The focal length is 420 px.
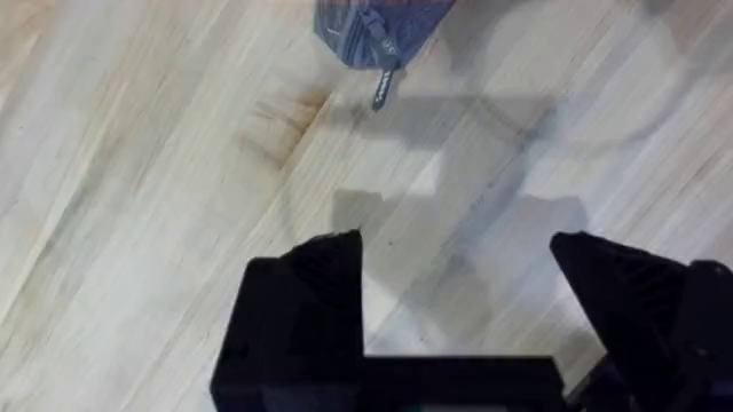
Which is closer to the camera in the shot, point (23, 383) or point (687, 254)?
point (687, 254)

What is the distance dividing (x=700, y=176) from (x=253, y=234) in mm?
333

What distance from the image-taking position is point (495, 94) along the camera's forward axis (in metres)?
0.302

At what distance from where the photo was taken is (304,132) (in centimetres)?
32.4

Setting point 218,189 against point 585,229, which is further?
point 218,189

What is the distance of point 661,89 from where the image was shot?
28.8 cm

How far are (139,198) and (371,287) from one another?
20.7cm

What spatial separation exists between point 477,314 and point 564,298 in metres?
0.066

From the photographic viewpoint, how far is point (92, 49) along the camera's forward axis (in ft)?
1.104

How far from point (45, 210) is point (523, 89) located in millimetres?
405

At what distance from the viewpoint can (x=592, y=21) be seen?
0.944 feet

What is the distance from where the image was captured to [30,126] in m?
0.352

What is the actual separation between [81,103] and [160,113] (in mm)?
70

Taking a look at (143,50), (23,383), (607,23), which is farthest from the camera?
(23,383)

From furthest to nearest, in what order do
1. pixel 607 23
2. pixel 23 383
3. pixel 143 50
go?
1. pixel 23 383
2. pixel 143 50
3. pixel 607 23

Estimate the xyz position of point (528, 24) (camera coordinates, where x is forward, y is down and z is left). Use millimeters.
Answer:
(293, -131, -116)

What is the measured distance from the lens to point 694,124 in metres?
0.289

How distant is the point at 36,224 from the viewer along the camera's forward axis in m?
0.364

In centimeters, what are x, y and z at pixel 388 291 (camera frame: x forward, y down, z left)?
(33.3, 6.5, -2.0)

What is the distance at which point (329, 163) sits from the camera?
0.325m

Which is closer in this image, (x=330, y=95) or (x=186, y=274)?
(x=330, y=95)

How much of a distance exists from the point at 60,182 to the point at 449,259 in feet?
1.092

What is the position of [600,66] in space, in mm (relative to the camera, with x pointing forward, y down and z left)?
(291, -100, -166)
